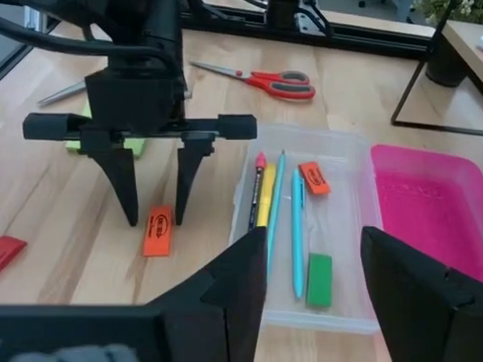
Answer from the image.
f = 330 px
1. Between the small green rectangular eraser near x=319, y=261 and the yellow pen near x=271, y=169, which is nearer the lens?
Looks like the small green rectangular eraser.
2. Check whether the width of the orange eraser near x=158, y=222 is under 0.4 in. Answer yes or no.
no
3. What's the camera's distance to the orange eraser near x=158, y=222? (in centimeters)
29.8 cm from the camera.
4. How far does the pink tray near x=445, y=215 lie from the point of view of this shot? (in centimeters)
36.4 cm, roughly.
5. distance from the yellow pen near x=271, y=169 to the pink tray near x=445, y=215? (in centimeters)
Approximately 20.2 cm.
